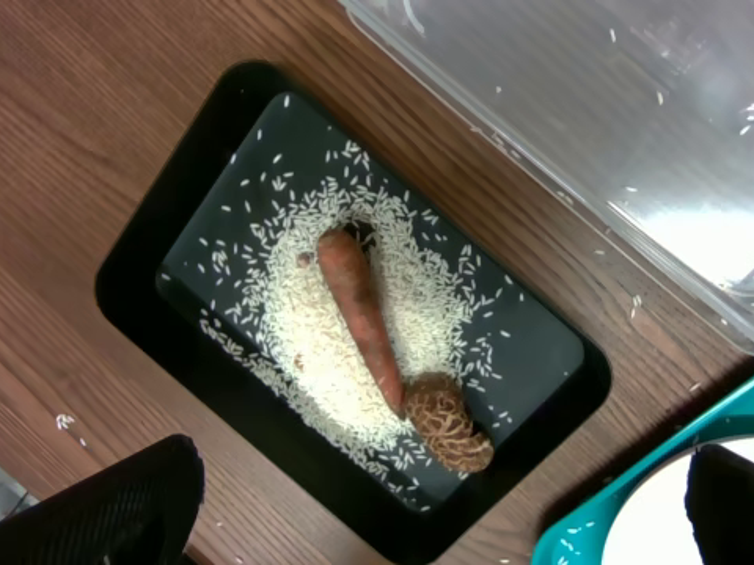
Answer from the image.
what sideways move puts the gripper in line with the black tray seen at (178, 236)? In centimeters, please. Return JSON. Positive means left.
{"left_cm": 17.5}

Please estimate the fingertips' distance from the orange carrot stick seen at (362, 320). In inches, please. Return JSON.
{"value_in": 8.4}

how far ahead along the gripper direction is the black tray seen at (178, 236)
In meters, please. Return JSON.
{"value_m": 0.241}

